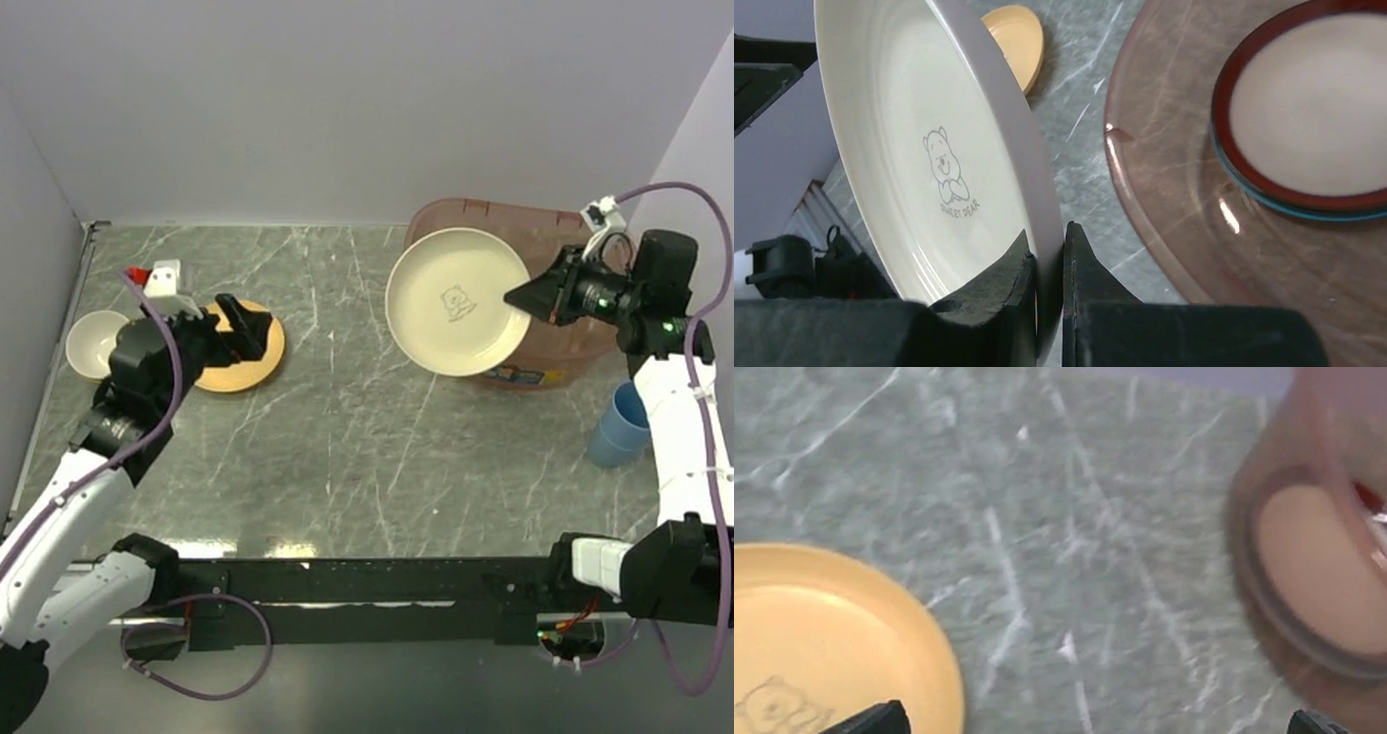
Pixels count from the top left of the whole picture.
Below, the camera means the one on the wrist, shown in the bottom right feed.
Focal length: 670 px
**Looking down from my wrist, is the orange plate at <750, 675> off to my left? Answer in JSON.**
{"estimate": true}

**Find the depth of the orange plate at <750, 675>. (Unit: centimeters) Answer in JSON.**
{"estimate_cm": 37.3}

